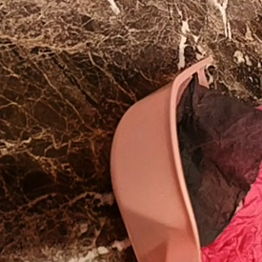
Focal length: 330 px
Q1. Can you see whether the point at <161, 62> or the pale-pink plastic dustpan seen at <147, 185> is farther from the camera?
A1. the point at <161, 62>

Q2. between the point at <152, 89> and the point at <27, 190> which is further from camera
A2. the point at <152, 89>

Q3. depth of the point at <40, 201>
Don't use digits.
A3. fourteen centimetres

